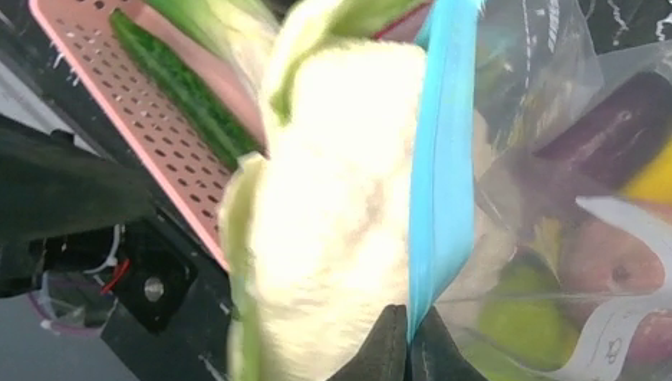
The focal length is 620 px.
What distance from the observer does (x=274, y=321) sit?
0.542 ft

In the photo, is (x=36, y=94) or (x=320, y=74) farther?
(x=36, y=94)

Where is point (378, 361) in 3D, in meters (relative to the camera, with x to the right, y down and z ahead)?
(0.007, 0.029, 0.104)

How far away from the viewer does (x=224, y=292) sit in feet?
1.630

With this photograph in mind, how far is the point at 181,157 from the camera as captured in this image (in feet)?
1.490

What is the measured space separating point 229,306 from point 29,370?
251mm

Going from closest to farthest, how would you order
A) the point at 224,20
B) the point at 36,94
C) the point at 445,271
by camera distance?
the point at 445,271
the point at 224,20
the point at 36,94

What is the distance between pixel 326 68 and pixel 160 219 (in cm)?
40.2

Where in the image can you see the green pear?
(527, 324)

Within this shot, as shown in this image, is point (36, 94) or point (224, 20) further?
point (36, 94)

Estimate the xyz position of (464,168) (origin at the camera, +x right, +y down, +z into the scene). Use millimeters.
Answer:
(28, -5, 131)

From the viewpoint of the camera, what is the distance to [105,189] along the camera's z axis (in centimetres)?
17.3

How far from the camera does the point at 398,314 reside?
0.134 meters

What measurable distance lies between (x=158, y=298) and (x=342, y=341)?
0.400 meters

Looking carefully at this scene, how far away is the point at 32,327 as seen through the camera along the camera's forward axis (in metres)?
0.613

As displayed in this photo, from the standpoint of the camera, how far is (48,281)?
60.3 centimetres

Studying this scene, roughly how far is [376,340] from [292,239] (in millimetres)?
53

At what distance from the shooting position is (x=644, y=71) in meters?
0.336
